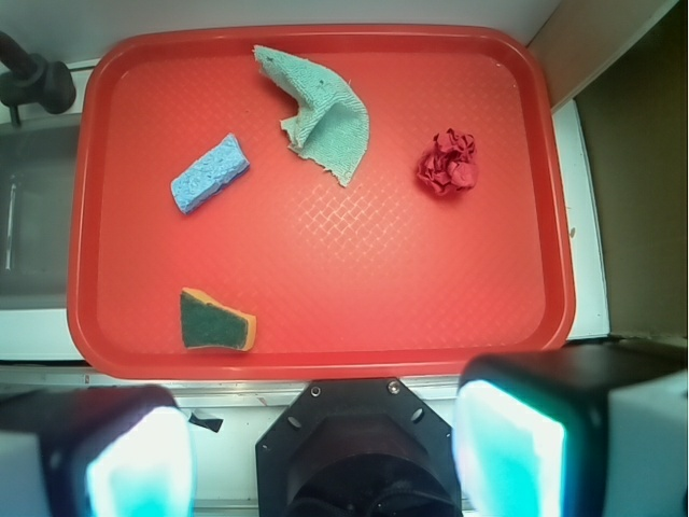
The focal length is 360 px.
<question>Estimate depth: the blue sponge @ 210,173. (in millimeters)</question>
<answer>274 millimetres.</answer>
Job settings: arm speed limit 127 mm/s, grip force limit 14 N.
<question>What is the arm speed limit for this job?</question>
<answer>127 mm/s</answer>
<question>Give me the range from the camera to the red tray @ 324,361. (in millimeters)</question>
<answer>269 millimetres.</answer>
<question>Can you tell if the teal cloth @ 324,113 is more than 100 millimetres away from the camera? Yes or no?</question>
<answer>Yes.</answer>
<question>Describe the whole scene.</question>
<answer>A red tray holds a blue sponge, a two-tone sponge with a dark green side, a teal cloth and a crumpled red wad, all spread apart. Dark gripper parts with bright glowing areas show along the bottom edge, and a grey basin-like area is at the left.</answer>
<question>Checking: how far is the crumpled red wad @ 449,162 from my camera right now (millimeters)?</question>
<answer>268 millimetres.</answer>
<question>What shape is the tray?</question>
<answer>The tray is a rectangle with rounded corners.</answer>
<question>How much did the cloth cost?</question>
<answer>The photo can't show what the cloth cost, so I can't tell.</answer>
